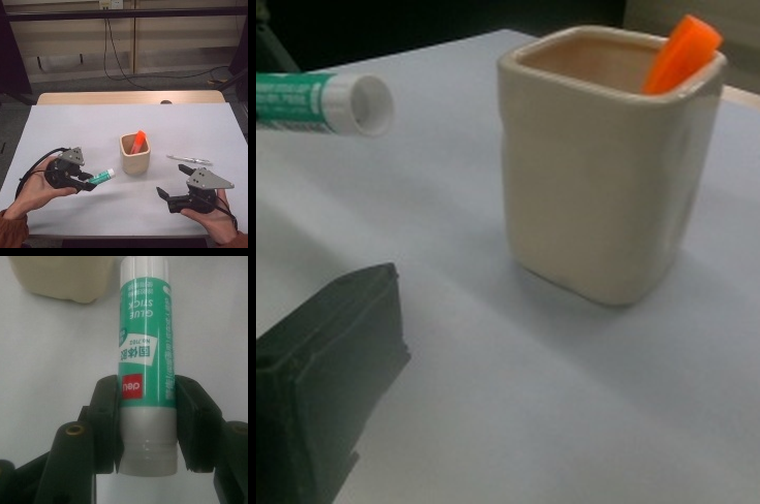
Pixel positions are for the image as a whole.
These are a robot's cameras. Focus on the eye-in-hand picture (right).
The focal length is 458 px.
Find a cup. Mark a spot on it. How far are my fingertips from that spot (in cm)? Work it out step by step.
Where the fingertips would meet: pixel (599, 277), depth ≈ 11.2 cm
Cup: pixel (603, 158), depth ≈ 17.1 cm
Forward = object depth − fingertip depth = 17.1 − 11.2 = 5.9 cm
Right of the fingertips ≈ 0.6 cm
Down from the fingertips ≈ -4.1 cm
Distance = √(forward² + right² + down²) = √(5.9² + 0.6² + (-4.1)²) = 7.2 cm
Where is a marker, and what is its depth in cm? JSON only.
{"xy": [685, 53], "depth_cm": 18.6}
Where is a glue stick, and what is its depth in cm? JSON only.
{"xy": [313, 102], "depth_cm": 18.0}
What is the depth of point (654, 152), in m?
0.17
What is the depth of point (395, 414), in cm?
17.8
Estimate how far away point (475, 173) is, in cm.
32.2
